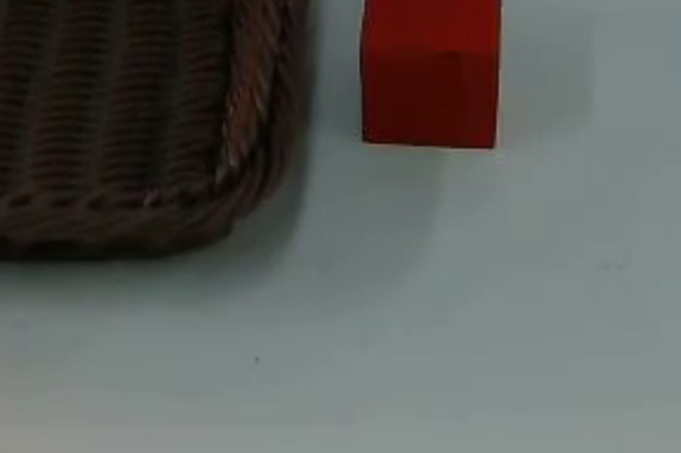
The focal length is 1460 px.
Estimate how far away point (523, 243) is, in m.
0.49
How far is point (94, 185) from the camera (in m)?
0.50
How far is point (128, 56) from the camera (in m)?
0.54
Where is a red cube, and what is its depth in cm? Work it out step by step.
Location: (430, 49)
Edges: (360, 51), (499, 51)
Apparent size = 499 - 360 = 139 px
Physical size ≈ 4.7 cm
Distance = focal length × physical size / apparent size = 1460 × 4.7 / 139 = 49.4 cm
